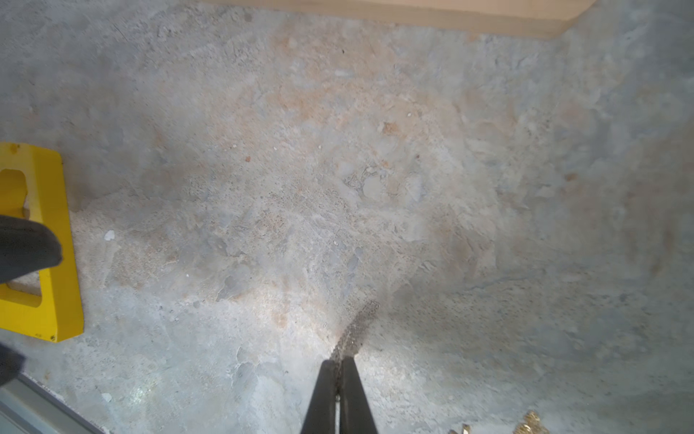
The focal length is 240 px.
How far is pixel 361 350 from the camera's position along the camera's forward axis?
0.15 meters

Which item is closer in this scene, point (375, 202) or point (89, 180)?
point (375, 202)

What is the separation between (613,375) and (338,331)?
143 millimetres

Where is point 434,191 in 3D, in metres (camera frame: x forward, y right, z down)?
(0.137, 0.056, -0.020)

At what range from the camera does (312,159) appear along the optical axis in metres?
0.15

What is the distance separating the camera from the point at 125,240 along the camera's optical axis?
0.585ft

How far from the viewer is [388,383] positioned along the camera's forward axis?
14.4cm

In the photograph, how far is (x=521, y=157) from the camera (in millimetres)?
129

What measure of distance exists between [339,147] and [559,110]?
0.12 meters

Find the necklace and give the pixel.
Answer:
[354,330]

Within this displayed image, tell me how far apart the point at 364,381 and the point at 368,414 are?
0.09m

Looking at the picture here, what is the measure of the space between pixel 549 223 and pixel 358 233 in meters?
0.10

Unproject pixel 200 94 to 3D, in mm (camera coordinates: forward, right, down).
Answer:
(164, -92, -86)

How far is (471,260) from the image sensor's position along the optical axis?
13.4 cm

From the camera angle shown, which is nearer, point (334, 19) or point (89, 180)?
point (334, 19)

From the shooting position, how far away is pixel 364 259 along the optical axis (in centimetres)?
14.5

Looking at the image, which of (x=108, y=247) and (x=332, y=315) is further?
(x=108, y=247)

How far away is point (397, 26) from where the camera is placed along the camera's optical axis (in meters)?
0.14
